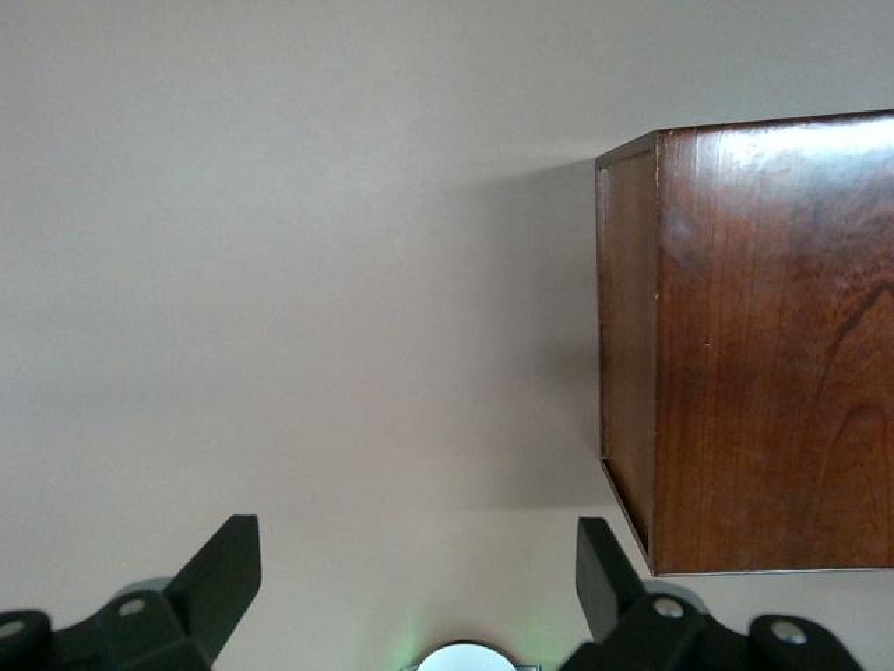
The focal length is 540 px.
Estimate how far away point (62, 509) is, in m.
0.706
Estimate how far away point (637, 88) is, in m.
0.550
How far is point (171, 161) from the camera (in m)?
0.596
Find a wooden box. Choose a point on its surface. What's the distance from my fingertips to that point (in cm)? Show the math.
Where the fingertips would meet: pixel (417, 546), depth ≈ 16.4 cm
Wooden box: pixel (746, 234), depth ≈ 37.3 cm
Ahead = object depth − fingertip depth = 37.3 − 16.4 = 20.9 cm
Right of the fingertips ≈ 21.5 cm
Down from the fingertips ≈ -13.7 cm
Straight-line distance = √(ahead² + right² + down²) = √(20.9² + 21.5² + (-13.7)²) = 33.0 cm
